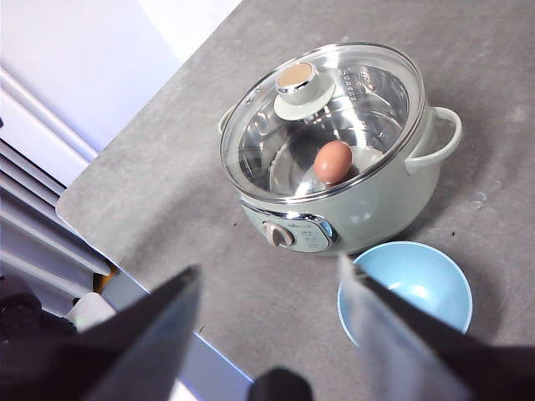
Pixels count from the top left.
If I'm the end effector, what's the offset to the lid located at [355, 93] from my fingertips? -> 0.100 metres right, 0.026 metres up and 0.357 metres forward from the fingertips.
What is the distance between the camera and the egg? -> That's 0.437 metres.
how much to nudge the hand left or right for the egg -> About 0.069 metres right, I think.
